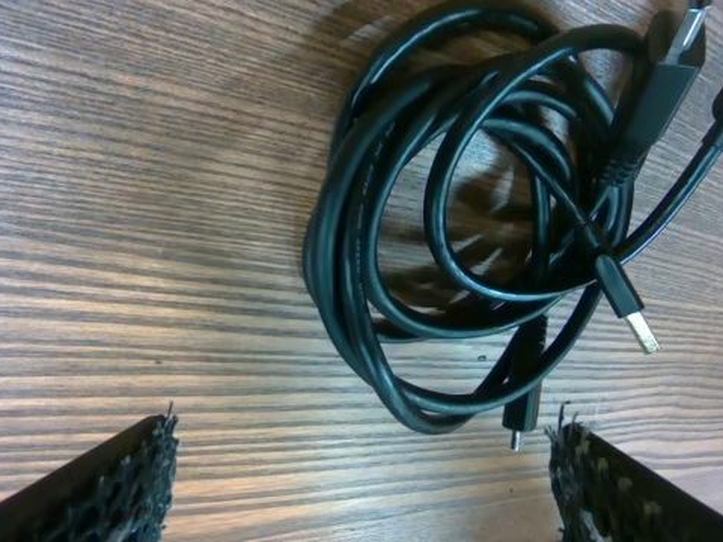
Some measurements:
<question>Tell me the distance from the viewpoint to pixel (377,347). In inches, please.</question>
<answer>4.6 in</answer>
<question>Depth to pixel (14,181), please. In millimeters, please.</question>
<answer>110 mm</answer>
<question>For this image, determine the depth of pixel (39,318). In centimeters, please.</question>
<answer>12.9 cm</answer>
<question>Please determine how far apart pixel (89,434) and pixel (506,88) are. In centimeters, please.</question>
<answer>15.8 cm</answer>
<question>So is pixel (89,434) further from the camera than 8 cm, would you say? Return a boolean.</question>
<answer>true</answer>
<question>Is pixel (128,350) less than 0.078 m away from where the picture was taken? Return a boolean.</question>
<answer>false</answer>
